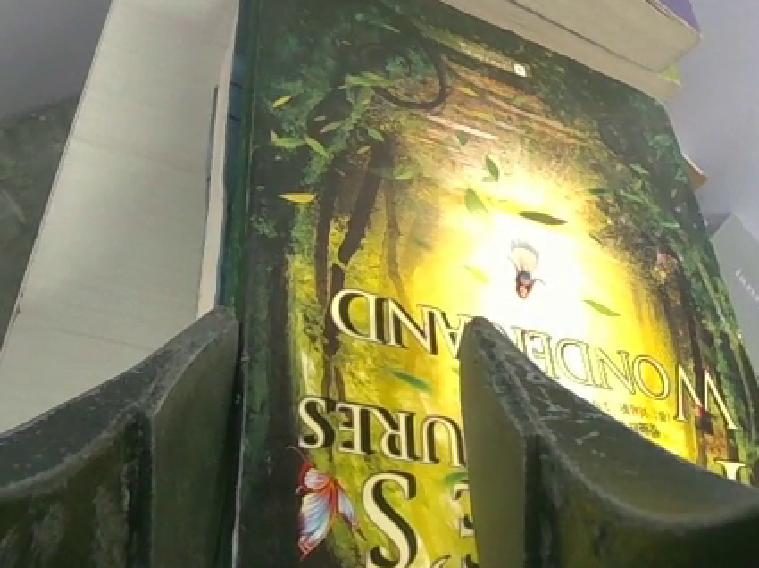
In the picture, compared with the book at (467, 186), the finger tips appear lower.
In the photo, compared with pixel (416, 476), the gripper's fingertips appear higher.
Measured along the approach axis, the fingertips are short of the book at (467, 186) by 1.9 inches.
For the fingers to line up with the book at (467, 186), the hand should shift 1.0 inches right.
